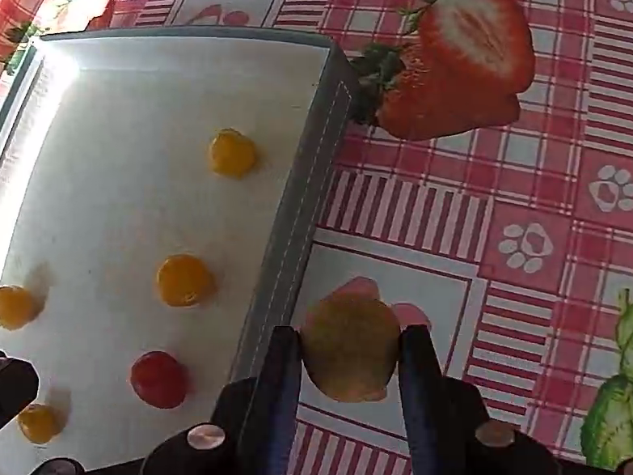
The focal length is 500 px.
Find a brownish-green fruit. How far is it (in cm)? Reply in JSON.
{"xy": [352, 349], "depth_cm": 11.3}
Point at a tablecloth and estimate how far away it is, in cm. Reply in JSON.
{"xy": [570, 232], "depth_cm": 16.4}
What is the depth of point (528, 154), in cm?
17.6
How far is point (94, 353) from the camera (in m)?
0.208
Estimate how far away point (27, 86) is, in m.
0.250
